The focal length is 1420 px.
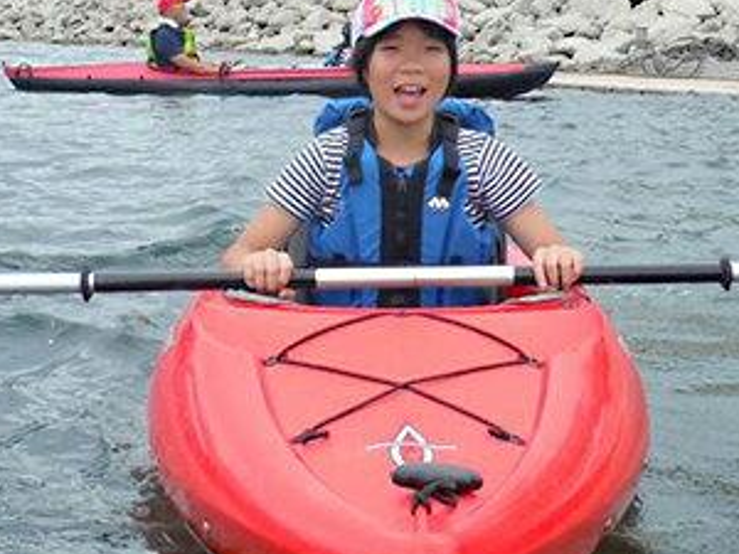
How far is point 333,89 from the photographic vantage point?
1340 cm

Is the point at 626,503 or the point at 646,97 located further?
the point at 646,97

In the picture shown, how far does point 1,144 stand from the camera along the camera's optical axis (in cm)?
1254

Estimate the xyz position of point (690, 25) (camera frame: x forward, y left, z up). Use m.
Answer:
(17.63, -4.00, 3.13)

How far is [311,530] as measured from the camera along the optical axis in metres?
2.60

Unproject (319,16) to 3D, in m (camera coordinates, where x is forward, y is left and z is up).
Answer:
(23.76, 0.83, 4.33)

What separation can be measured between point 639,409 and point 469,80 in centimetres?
1046

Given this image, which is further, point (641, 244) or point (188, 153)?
point (188, 153)

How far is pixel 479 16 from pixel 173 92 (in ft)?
24.2

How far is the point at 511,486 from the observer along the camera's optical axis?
8.90ft

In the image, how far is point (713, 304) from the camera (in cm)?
607

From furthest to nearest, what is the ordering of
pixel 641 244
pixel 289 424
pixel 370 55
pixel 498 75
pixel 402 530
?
pixel 498 75 > pixel 641 244 > pixel 370 55 > pixel 289 424 > pixel 402 530

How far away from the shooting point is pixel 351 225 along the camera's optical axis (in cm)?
388

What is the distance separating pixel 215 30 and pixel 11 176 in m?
15.7

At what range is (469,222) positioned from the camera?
3908mm

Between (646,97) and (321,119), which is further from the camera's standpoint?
(646,97)

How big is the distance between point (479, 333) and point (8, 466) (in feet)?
5.43

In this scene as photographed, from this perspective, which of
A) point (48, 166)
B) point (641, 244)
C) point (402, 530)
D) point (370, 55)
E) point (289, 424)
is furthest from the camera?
point (48, 166)

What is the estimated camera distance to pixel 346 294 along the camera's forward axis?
12.8 ft

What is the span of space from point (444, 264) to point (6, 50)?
993 inches

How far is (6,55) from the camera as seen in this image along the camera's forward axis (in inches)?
1028

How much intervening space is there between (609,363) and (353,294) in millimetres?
777

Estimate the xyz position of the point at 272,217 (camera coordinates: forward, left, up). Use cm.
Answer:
(390, 27, 16)
